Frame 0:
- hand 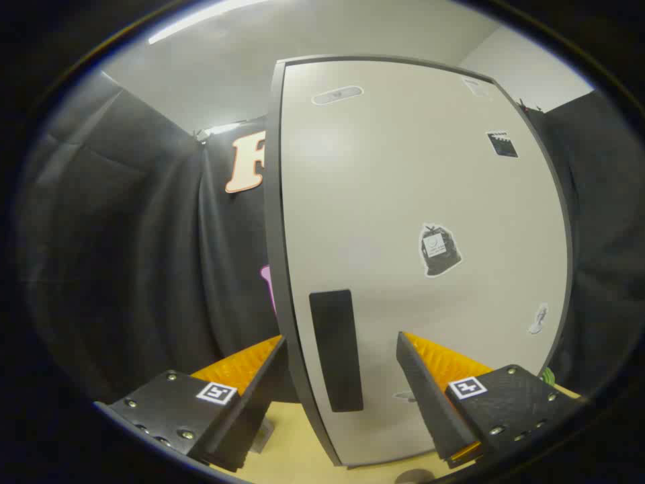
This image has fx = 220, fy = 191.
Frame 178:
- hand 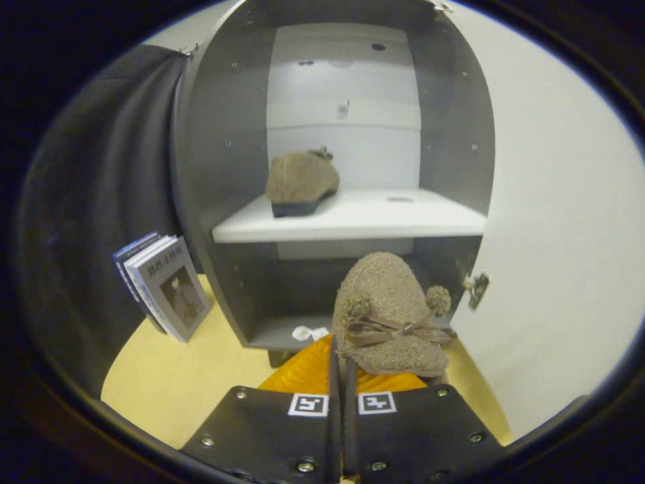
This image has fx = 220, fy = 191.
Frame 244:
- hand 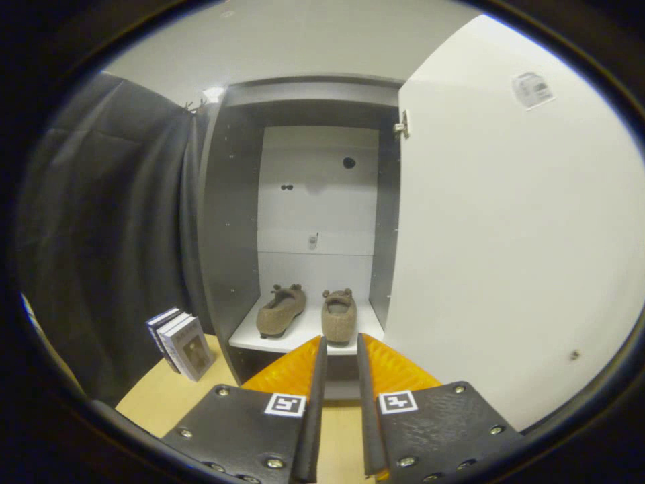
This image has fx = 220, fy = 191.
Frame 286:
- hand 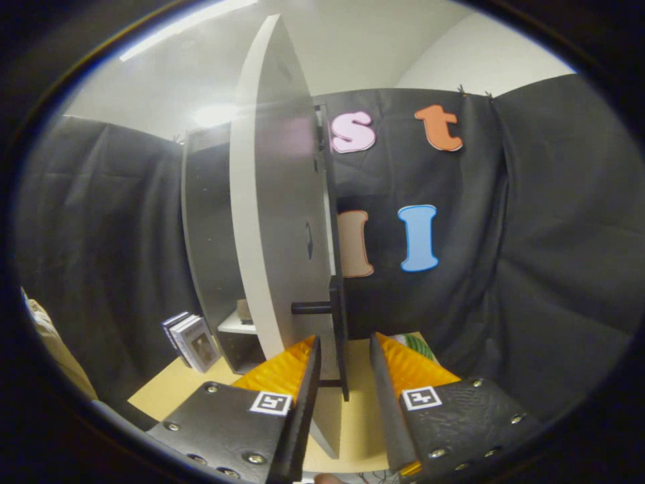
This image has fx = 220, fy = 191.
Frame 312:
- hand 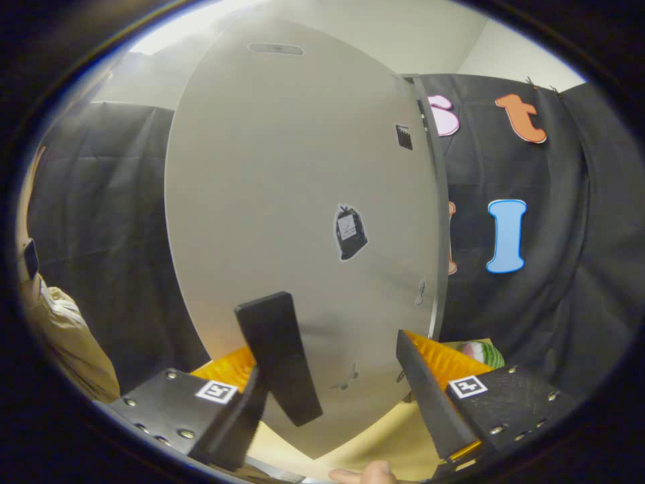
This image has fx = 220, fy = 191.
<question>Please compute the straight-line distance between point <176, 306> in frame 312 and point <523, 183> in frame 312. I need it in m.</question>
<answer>approximately 1.457 m</answer>
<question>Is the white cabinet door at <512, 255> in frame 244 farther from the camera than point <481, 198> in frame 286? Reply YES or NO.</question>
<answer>NO</answer>
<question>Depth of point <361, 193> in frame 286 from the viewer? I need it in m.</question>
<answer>approximately 0.940 m</answer>
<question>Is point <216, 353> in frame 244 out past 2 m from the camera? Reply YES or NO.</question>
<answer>NO</answer>
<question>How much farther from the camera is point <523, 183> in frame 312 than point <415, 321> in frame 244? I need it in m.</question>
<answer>0.253 m</answer>
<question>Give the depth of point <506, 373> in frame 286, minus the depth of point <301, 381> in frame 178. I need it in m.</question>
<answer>0.469 m</answer>
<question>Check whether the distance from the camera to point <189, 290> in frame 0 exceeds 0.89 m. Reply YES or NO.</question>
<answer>NO</answer>
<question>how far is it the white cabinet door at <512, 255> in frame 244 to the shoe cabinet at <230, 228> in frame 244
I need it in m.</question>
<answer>approximately 0.490 m</answer>
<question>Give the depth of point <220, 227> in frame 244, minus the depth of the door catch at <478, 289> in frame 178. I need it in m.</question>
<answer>0.175 m</answer>
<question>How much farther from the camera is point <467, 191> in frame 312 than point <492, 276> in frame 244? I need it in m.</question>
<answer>0.557 m</answer>
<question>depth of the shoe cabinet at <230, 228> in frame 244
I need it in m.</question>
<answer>approximately 0.462 m</answer>
